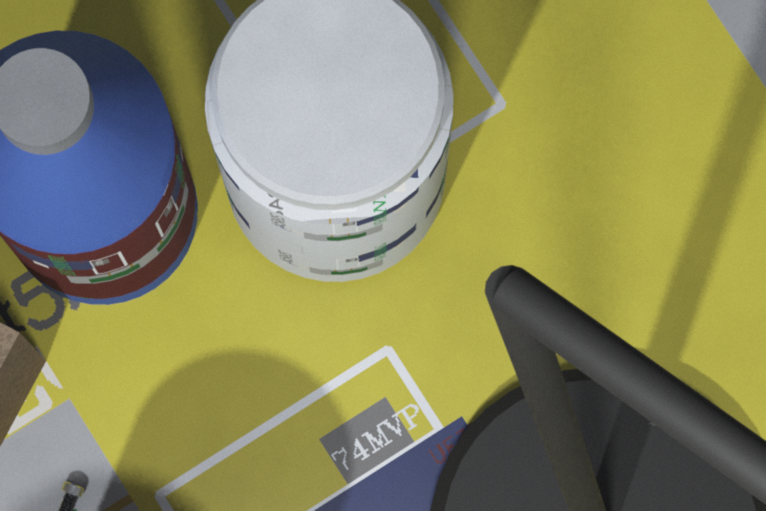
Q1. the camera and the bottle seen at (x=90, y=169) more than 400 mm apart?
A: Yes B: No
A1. A

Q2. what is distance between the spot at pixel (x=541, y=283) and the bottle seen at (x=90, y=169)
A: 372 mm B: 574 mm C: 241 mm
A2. C

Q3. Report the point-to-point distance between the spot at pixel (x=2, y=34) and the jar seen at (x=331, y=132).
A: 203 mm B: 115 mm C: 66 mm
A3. A

